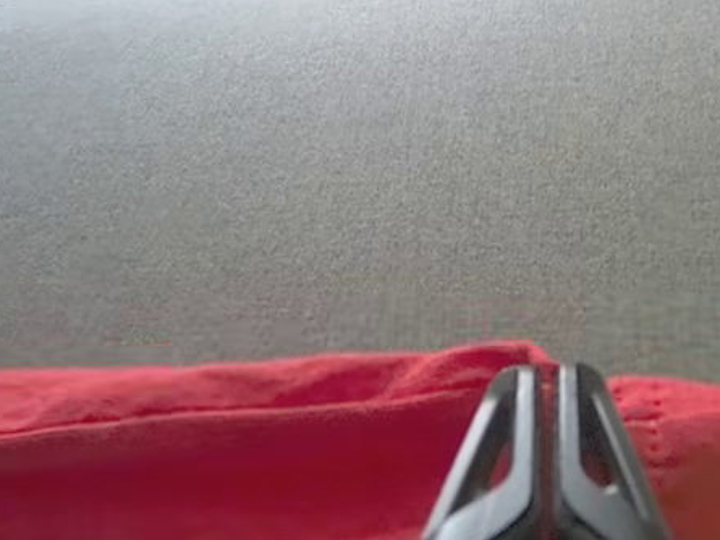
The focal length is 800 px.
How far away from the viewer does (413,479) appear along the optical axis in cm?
11.8

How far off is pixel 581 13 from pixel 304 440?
0.738 feet

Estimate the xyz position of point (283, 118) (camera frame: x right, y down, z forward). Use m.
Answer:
(-0.023, -0.049, 0.278)

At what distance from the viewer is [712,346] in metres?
0.169

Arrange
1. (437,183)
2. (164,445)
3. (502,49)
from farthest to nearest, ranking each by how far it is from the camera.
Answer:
(502,49) → (437,183) → (164,445)

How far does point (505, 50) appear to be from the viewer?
0.280 m

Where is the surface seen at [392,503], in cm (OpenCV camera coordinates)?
(0.5, 3.5, 11.9)

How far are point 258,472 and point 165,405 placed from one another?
0.021 m

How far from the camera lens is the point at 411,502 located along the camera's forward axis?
11.8 cm

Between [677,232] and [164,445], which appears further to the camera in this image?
[677,232]

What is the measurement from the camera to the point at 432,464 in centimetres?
11.7

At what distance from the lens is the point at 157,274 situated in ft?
0.772

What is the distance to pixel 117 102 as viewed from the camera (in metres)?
0.315

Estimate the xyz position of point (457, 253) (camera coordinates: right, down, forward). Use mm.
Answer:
(26, -4, 210)

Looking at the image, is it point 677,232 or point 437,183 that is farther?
point 437,183

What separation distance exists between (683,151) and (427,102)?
8.6 cm

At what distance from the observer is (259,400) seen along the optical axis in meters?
0.133

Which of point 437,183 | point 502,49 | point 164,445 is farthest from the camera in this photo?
point 502,49

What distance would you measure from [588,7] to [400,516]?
23.7 cm

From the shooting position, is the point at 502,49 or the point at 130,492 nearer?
the point at 130,492

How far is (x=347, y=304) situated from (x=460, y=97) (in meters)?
0.092

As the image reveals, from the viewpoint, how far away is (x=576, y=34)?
27.8cm

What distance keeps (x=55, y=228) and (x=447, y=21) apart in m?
0.153
